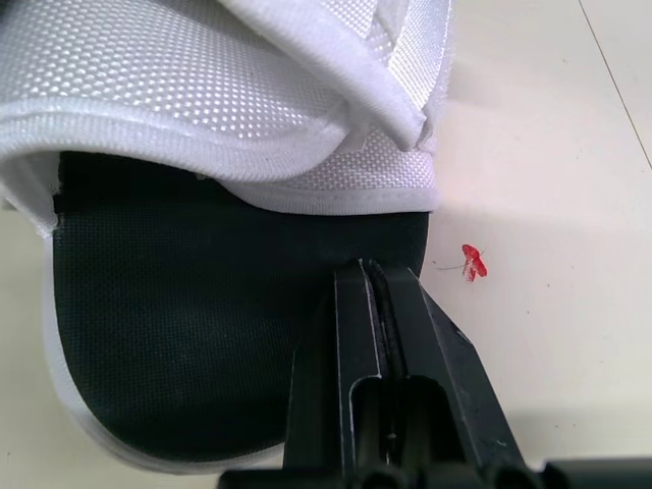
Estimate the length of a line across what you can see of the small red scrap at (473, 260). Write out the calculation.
Real span ~ 1.1 cm
Edges: (473, 246), (474, 277)
Apparent span = sqrt((474 - 473)**2 + (277 - 246)**2) = 31 px
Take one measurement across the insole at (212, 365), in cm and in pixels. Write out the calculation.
Real span ~ 5.8 cm
Edges: (195, 461), (243, 201)
Apparent span = sqrt((243 - 195)**2 + (461 - 201)**2) = 264 px
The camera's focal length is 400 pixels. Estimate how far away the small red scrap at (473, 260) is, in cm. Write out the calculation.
Distance = focal length * real span / apparent span = 400 * 1.1 / 31 = 14.2 cm
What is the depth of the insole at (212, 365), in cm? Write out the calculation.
Distance = focal length * real span / apparent span = 400 * 5.8 / 264 = 8.8 cm
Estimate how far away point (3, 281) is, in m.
0.086
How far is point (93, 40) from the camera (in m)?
0.063
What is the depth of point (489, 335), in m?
0.131
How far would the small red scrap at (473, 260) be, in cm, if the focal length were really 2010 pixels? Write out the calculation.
Distance = focal length * real span / apparent span = 2010 * 1.1 / 31 = 71.3 cm
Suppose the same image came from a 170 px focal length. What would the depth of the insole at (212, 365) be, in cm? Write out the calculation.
Distance = focal length * real span / apparent span = 170 * 5.8 / 264 = 3.7 cm
